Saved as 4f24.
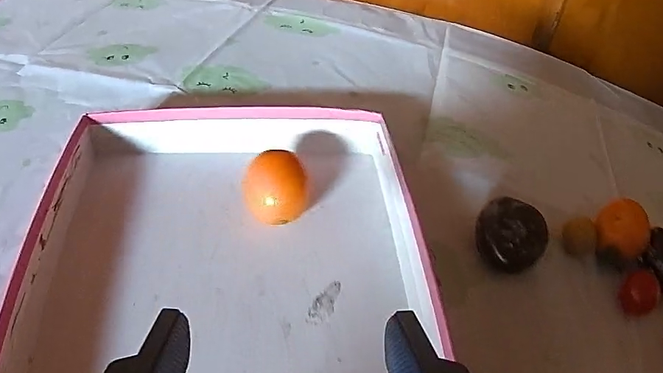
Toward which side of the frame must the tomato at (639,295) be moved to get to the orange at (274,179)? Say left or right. left
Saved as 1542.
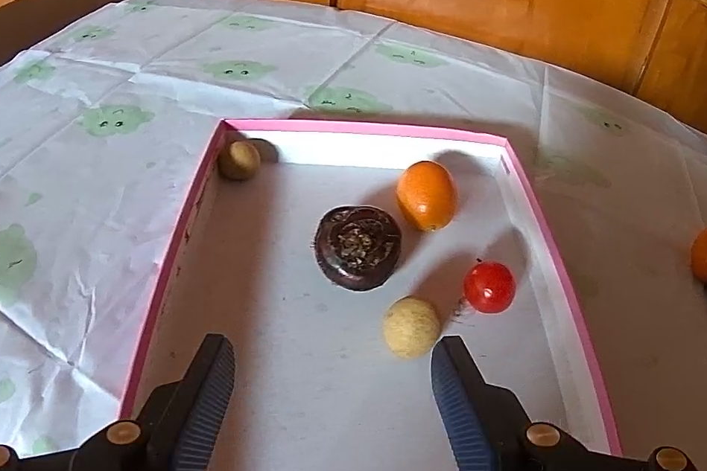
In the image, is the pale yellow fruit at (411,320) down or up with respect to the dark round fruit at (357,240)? down
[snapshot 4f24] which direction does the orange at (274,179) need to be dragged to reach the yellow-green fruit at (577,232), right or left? right
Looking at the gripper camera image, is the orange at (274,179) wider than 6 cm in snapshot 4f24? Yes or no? no
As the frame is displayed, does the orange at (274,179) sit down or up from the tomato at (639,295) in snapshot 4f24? up
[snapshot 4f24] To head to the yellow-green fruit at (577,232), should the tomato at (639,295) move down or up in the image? up
